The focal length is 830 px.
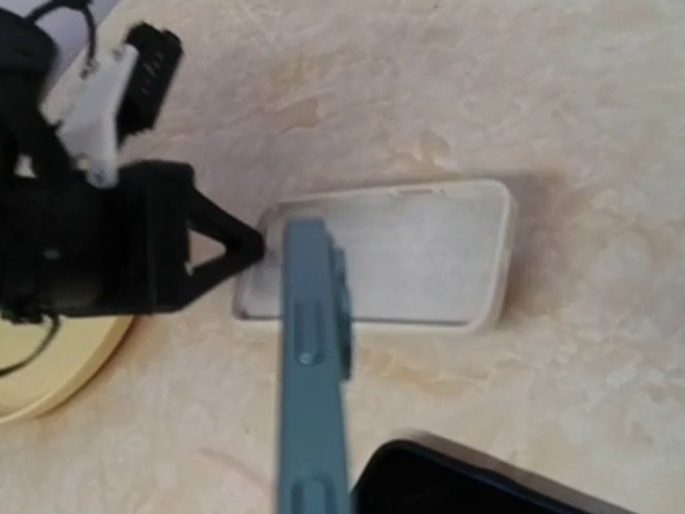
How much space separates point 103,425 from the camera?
0.472 meters

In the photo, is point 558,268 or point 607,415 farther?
point 558,268

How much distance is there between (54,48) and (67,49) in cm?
55.3

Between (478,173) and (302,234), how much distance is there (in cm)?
30.4

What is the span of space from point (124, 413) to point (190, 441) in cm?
5.9

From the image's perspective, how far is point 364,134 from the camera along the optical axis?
1.615ft

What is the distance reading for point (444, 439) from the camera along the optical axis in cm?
36.0

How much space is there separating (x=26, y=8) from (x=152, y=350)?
0.451 metres

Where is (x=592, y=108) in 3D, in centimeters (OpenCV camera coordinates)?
(12.9, -7.6, 41.6)

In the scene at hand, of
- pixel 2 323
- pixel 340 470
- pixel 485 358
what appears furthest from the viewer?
pixel 2 323

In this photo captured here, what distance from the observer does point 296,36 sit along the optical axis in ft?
1.923

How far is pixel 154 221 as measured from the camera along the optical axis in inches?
13.61

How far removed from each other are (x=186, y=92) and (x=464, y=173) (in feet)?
0.895

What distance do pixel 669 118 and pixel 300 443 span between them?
1.160ft

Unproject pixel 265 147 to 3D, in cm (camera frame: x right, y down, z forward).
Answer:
(-5.0, -7.1, 53.5)

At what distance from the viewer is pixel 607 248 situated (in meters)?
0.370

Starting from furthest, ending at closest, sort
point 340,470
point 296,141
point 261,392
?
point 296,141 > point 261,392 > point 340,470

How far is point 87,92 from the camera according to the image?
0.384 m

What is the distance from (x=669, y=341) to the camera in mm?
332

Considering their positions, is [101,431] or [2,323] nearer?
[101,431]

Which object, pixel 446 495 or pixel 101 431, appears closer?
pixel 446 495

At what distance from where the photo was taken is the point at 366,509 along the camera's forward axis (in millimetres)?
349

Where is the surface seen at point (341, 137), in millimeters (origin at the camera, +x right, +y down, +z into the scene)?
(0, -72, 501)
